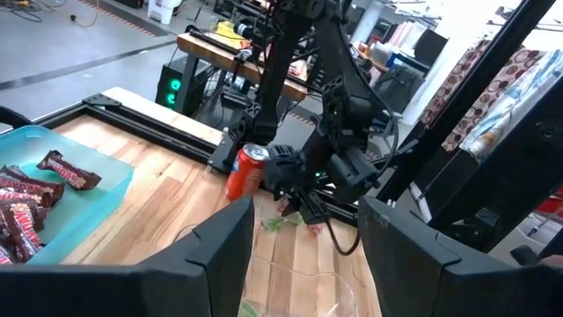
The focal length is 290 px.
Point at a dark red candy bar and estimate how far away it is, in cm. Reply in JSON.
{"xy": [83, 180], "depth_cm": 47.1}
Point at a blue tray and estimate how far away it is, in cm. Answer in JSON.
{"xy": [75, 227], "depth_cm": 36.9}
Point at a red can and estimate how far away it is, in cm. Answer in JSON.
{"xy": [244, 177], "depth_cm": 57.9}
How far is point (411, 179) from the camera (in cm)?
64.7
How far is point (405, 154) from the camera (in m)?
0.623
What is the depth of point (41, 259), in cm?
33.3
